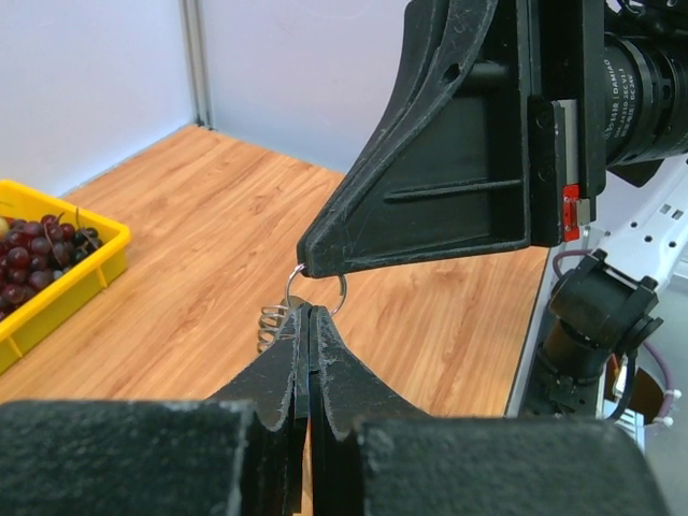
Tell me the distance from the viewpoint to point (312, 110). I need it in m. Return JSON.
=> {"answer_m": 0.870}
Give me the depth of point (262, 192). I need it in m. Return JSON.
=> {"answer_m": 0.767}
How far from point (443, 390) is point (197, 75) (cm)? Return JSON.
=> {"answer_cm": 76.7}
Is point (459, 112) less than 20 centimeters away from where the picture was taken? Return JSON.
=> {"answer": true}
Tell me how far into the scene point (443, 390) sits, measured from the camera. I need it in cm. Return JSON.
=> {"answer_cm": 51.1}
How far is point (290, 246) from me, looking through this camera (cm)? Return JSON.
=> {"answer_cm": 67.0}
